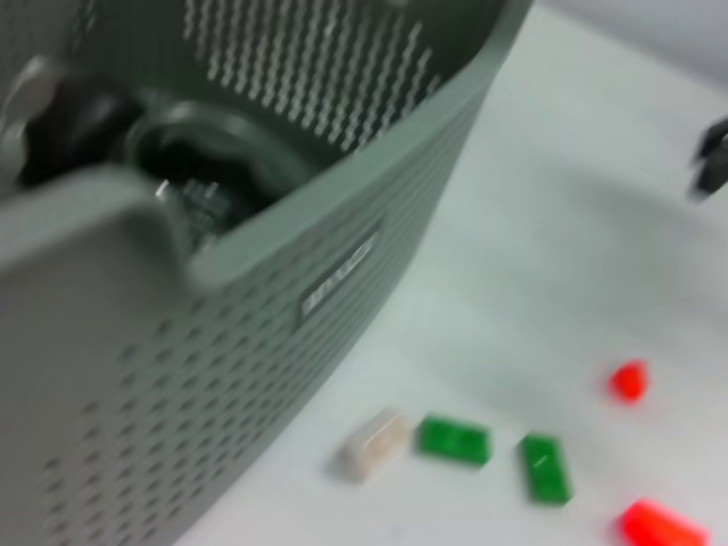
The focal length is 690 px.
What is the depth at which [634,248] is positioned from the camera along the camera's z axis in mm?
485

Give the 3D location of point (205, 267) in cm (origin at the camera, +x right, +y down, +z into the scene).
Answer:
(-3.1, -0.2, 14.4)

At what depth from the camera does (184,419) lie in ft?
0.63

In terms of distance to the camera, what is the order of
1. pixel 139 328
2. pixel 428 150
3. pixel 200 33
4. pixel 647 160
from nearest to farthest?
pixel 139 328, pixel 428 150, pixel 200 33, pixel 647 160

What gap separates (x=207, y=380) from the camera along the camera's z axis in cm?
19.0

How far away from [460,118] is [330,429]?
14.8 centimetres

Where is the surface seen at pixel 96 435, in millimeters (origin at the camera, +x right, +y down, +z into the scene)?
(-58, 35, 155)

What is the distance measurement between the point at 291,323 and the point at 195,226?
0.17 meters

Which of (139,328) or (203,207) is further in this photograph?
(203,207)

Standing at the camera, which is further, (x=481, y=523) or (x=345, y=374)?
(x=345, y=374)

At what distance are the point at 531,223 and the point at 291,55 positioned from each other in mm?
195

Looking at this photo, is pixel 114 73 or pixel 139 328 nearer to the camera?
pixel 139 328

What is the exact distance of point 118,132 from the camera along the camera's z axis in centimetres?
34.8

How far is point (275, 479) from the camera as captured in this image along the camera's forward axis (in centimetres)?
29.0

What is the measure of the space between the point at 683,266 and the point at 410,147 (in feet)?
1.14

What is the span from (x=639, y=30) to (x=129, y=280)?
84.5cm

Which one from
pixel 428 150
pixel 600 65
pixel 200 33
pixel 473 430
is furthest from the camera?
pixel 600 65

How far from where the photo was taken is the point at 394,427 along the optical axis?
30.8 cm

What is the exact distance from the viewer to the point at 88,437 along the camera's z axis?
152 mm

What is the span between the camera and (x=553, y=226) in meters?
0.48

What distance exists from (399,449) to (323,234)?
0.481 ft

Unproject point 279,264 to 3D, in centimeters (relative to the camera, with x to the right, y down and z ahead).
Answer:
(-2.1, -0.4, 18.7)

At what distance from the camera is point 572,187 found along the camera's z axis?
0.53 metres
